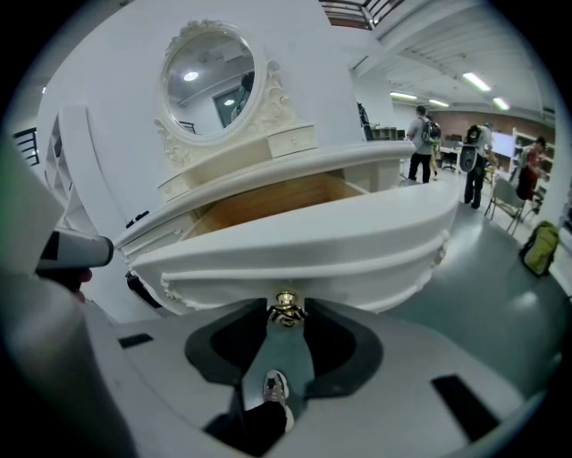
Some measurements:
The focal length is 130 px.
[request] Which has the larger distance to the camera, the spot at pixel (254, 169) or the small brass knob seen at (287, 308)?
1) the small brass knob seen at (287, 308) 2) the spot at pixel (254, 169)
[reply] 2
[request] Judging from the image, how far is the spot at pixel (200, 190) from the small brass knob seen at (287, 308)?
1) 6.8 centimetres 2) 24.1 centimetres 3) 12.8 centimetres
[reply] 2
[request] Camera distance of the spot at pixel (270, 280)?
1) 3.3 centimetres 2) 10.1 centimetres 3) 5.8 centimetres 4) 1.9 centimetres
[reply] 2
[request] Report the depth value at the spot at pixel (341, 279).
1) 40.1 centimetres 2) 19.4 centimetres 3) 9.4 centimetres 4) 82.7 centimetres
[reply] 3
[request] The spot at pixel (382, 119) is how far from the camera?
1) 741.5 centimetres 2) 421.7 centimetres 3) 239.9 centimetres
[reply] 3
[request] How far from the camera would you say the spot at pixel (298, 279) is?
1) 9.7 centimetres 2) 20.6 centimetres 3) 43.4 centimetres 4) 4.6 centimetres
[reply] 1
